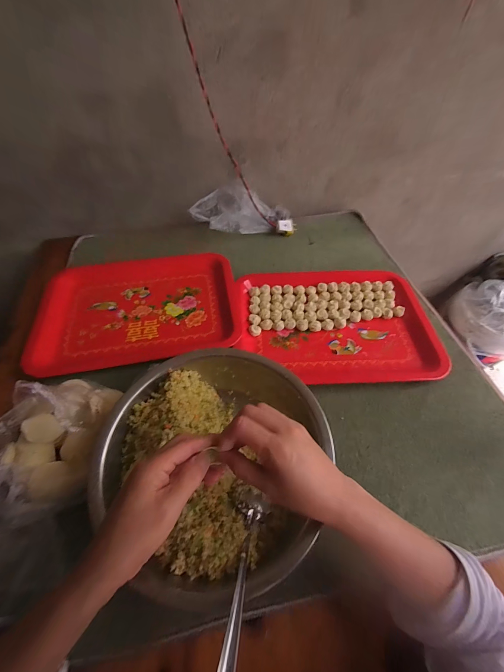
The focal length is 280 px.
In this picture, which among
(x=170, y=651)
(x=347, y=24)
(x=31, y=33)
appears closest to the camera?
(x=170, y=651)

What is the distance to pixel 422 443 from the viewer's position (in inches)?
16.05

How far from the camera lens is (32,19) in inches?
17.64

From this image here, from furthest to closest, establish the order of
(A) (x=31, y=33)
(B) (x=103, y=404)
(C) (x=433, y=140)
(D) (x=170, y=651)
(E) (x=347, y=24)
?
(C) (x=433, y=140) > (E) (x=347, y=24) > (A) (x=31, y=33) > (B) (x=103, y=404) > (D) (x=170, y=651)

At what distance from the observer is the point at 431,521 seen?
348 millimetres

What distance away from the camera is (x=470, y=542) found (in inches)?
13.34

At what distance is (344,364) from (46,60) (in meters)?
0.73

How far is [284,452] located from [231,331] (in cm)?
30.0

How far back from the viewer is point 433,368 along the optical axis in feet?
1.54

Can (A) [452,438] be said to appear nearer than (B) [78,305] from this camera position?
Yes

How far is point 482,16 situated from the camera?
541 mm

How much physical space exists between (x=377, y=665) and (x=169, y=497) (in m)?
0.30

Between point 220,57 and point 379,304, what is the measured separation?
545mm

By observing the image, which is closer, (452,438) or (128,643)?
(128,643)

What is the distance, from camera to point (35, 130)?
56.5 centimetres

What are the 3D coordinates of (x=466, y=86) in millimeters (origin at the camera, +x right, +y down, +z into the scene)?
(490, -568, 633)

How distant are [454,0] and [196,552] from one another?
0.96m

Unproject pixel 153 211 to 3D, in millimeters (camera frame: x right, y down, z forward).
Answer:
(-230, -292, 657)

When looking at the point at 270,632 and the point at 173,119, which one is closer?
the point at 270,632

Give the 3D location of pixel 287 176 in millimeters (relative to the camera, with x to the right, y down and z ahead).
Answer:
(90, -405, 708)

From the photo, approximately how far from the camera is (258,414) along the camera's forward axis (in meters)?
0.27

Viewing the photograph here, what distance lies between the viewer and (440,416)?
1.416 feet

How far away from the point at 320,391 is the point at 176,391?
0.23m
